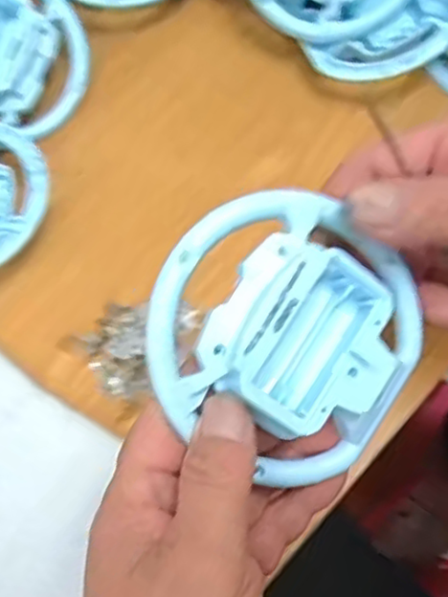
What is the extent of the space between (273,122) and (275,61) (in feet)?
0.130

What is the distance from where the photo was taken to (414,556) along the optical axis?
3.156 feet

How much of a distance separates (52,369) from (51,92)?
176 millimetres

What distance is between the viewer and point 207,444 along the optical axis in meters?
0.208

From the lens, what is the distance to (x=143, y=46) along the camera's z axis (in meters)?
0.435

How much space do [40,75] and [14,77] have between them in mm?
17

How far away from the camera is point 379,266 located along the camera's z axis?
0.826ft

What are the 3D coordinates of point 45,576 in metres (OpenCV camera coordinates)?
(-0.080, 0.125, 0.273)

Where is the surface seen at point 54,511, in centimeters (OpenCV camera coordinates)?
(-7.9, 9.9, 28.7)

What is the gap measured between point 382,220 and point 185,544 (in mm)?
129

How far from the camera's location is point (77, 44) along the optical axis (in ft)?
1.367

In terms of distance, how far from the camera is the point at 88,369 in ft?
1.071

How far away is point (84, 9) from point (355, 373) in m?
0.314

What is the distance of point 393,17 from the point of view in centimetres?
40.7

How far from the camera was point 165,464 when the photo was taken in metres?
0.214

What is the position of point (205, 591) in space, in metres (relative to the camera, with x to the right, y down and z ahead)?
(-0.005, 0.083, 0.173)

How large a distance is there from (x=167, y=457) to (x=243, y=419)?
2.9cm

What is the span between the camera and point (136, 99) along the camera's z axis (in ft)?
1.385
